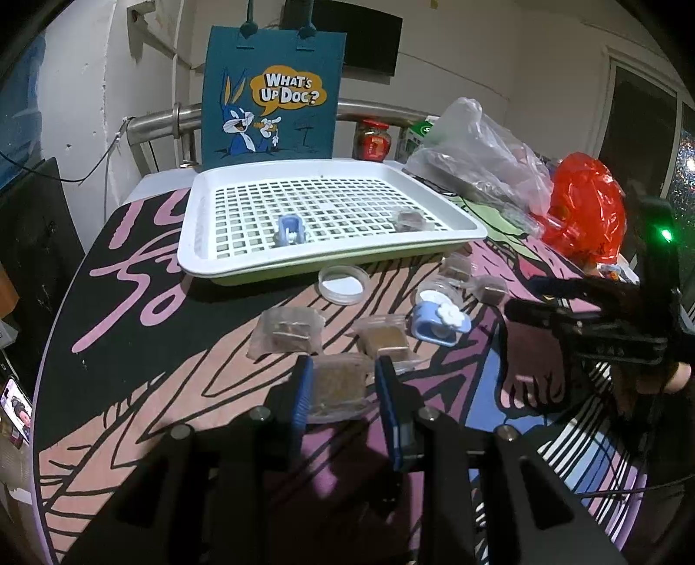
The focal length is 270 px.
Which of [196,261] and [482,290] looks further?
[482,290]

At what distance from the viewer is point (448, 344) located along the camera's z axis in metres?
0.187

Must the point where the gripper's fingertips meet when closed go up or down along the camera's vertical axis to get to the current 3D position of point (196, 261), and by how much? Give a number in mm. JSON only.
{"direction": "up", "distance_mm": 58}

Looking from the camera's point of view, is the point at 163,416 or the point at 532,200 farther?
the point at 532,200

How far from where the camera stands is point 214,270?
16.4 centimetres

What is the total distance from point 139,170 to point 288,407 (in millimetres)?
659

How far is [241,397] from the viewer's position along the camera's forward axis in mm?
138

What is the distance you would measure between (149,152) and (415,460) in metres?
0.775

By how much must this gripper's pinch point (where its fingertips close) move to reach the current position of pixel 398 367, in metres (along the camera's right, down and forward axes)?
(0.032, 0.009, 0.021)

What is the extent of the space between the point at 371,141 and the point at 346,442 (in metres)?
0.601

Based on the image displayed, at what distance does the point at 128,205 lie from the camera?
0.963 feet

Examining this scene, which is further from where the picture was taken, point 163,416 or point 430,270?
point 430,270

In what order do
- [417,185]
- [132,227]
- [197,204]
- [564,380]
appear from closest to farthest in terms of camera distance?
[564,380], [197,204], [132,227], [417,185]

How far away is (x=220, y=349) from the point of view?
161 mm

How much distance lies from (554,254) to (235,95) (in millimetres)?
621

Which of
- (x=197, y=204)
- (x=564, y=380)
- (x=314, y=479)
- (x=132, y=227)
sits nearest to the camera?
(x=314, y=479)

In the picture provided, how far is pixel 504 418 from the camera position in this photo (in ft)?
0.466

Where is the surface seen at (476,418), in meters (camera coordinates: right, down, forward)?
(0.085, 0.080, 0.143)

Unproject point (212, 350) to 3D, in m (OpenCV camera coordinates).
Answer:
(-0.087, 0.038, 0.159)

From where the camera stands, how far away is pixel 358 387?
121 millimetres

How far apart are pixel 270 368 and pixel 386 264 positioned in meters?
0.152

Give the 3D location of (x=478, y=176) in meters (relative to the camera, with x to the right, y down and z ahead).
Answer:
(0.265, -0.231, 0.442)

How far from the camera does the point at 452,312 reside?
180mm

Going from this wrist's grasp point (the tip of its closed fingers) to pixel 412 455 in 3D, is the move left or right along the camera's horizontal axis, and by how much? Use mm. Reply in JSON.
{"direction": "right", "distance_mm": 20}

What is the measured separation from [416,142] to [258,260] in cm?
56.1

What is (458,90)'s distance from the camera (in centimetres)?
156.8

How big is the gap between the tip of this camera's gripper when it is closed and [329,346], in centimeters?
4.7
